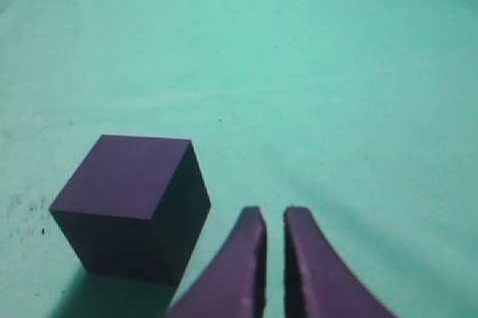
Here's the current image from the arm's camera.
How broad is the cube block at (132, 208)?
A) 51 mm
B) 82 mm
B) 82 mm
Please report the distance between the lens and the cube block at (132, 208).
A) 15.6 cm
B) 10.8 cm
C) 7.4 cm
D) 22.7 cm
D) 22.7 cm
